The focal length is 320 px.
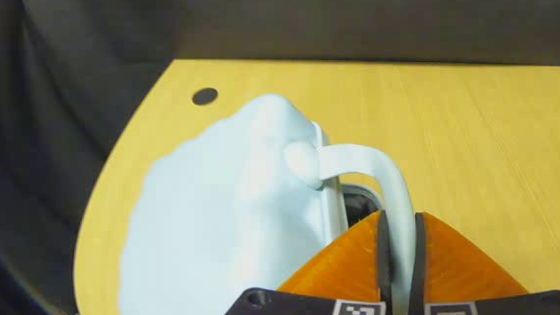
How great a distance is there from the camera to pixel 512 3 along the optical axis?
0.424 meters

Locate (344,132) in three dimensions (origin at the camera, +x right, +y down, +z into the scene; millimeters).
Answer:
(104, -45, 499)

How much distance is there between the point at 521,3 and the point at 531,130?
0.312m

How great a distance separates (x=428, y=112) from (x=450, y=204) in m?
0.212

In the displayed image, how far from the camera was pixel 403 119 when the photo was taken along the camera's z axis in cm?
49.9

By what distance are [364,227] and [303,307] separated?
0.200ft

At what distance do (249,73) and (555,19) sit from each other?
70.3 cm

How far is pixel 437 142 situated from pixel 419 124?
0.166ft

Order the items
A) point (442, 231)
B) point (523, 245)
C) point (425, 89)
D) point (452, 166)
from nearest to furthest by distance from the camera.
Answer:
point (442, 231) < point (523, 245) < point (452, 166) < point (425, 89)

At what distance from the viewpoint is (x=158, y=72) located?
72.7 centimetres

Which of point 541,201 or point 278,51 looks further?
point 278,51

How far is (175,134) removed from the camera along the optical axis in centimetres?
54.1

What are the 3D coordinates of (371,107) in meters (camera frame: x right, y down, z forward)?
(0.160, -0.100, 0.532)

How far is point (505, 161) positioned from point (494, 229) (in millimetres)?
143

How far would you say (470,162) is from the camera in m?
0.414

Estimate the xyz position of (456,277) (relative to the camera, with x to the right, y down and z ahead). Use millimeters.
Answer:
(51, 48, 85)

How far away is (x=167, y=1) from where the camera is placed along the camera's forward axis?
1.806ft

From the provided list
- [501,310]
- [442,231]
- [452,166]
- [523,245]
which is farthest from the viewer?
[452,166]

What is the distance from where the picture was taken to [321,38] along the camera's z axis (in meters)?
0.584

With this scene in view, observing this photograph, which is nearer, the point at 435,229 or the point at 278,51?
the point at 435,229

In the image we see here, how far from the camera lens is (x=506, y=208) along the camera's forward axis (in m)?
0.349

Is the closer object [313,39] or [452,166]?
[452,166]

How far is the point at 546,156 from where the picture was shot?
38.0cm
